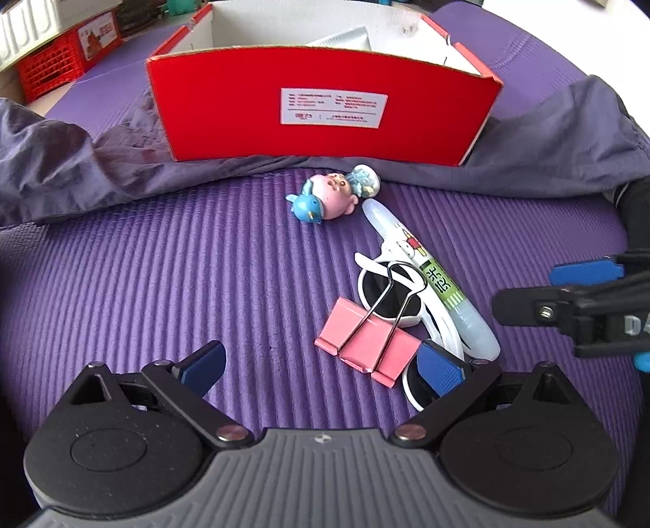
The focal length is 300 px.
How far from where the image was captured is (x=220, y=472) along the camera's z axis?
46 millimetres

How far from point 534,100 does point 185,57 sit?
2.150 ft

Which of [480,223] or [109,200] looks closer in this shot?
[109,200]

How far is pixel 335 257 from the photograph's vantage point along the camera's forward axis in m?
0.21

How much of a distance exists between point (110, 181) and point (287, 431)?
231 mm

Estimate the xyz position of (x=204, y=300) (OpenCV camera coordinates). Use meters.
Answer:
(-0.075, 0.020, 0.184)

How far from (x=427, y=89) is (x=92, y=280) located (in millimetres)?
295

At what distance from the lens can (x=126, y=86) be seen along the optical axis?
0.38 m

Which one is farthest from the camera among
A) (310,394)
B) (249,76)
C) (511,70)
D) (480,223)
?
(511,70)

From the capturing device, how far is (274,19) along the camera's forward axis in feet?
0.93

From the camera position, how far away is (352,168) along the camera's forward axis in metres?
0.25

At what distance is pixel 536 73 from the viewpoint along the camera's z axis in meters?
0.44

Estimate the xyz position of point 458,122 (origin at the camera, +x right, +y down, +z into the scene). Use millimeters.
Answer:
(119, -128, 223)

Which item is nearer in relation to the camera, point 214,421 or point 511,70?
point 214,421

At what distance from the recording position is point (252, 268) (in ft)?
0.65

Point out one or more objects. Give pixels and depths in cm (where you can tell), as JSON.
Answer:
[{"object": "pink binder clip", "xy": [368, 347], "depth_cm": 15.8}, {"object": "glue tube", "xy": [435, 284], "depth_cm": 17.9}, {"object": "grey cloth", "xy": [61, 163]}, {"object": "small pig figurine", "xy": [331, 197], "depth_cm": 20.2}, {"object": "red box", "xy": [325, 110], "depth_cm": 21.3}]

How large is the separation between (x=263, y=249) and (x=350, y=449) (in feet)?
0.55

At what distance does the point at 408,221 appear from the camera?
23.2cm
